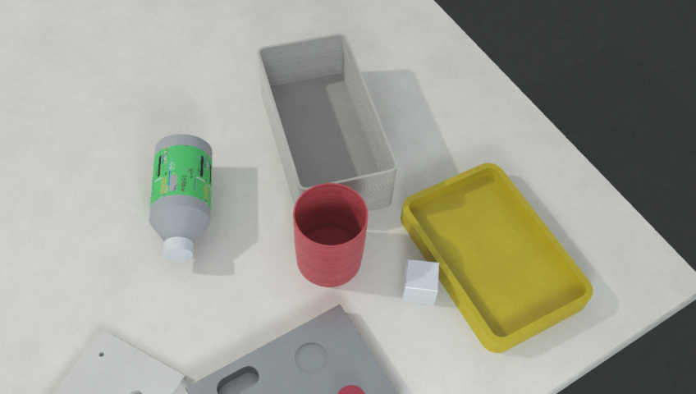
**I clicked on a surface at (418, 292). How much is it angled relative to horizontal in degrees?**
88

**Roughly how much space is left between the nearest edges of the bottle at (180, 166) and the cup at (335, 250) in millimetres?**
93

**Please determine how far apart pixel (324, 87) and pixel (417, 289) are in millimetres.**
308

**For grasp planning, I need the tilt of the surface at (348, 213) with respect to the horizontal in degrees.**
89

